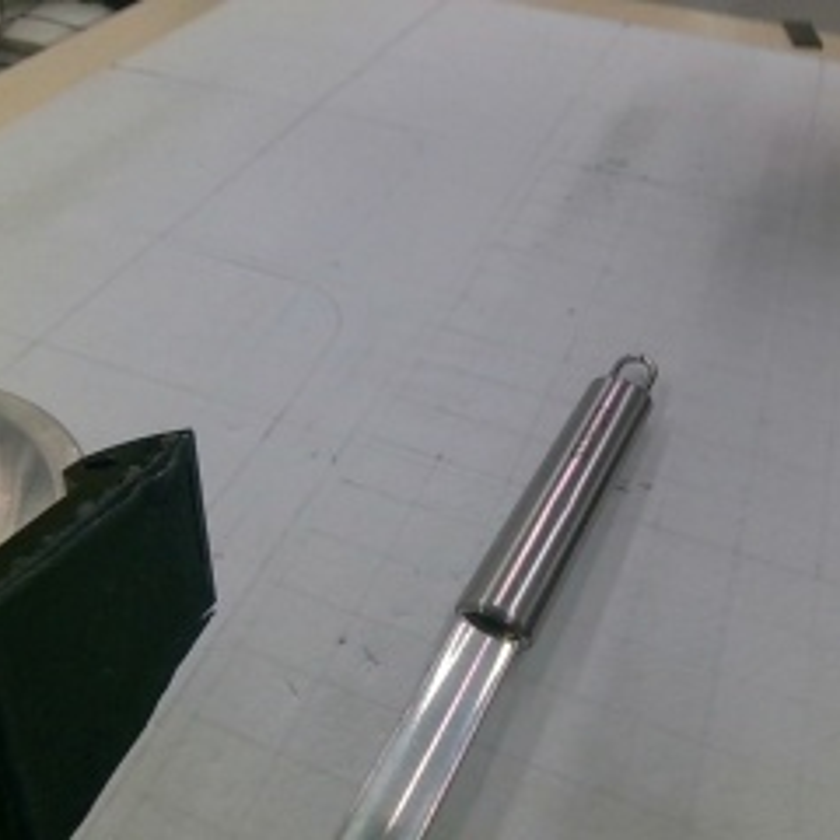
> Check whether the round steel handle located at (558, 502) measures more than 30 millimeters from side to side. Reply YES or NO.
NO.
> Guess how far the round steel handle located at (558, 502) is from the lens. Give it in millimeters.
About 221 millimeters.
